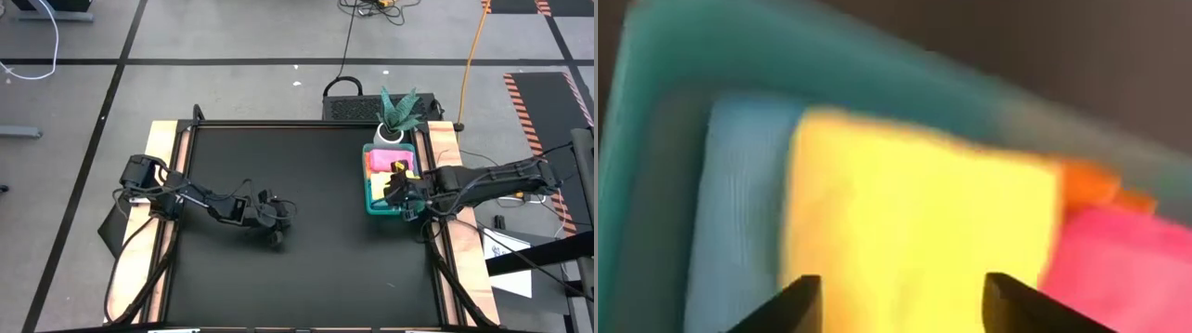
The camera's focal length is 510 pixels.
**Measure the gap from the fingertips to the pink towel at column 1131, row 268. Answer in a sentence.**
Distance from the claw tips to the pink towel at column 1131, row 268 is estimated at 0.110 meters.

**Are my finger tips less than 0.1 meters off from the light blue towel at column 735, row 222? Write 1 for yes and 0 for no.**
1

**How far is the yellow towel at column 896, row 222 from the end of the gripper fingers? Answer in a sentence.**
The distance separating the yellow towel at column 896, row 222 from the fingertips is 0.030 meters.

